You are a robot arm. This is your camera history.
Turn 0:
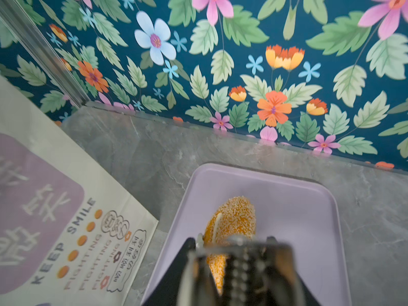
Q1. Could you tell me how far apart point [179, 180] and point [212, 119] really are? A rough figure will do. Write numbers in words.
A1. seventeen centimetres

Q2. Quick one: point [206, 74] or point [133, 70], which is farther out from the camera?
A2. point [133, 70]

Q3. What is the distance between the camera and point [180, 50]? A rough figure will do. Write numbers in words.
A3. thirty-four centimetres

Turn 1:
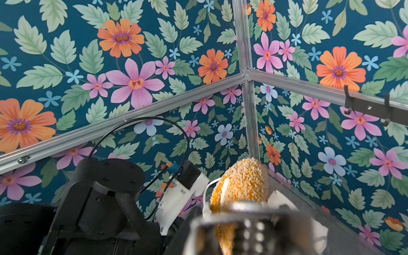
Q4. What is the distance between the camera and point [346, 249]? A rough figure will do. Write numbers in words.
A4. fifty-two centimetres

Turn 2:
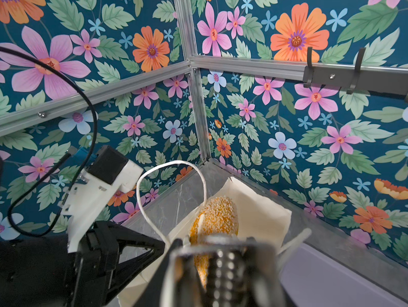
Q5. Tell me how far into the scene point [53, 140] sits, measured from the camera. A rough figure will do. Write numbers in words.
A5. forty-four centimetres

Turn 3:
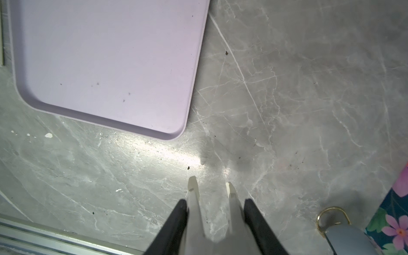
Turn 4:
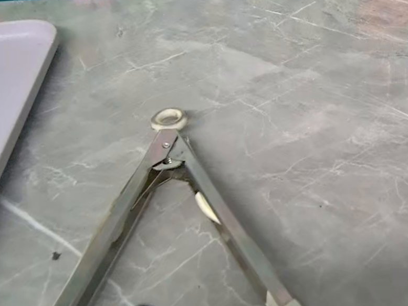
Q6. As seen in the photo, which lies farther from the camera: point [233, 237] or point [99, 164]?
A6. point [99, 164]

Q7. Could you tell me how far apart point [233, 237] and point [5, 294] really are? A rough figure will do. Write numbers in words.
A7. eleven centimetres

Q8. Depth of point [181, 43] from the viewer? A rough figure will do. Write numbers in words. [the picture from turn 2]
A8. fifty-seven centimetres

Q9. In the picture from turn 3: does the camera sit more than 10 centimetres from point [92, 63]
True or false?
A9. true

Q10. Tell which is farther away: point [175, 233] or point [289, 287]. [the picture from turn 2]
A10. point [289, 287]

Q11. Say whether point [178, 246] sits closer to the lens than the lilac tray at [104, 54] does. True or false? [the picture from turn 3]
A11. true

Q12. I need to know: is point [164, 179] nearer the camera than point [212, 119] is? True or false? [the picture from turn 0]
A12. true

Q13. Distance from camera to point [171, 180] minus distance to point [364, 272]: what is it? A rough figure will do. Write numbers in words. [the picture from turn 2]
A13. thirty-seven centimetres

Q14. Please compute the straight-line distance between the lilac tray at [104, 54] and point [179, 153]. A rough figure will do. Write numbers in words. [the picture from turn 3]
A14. eighteen centimetres

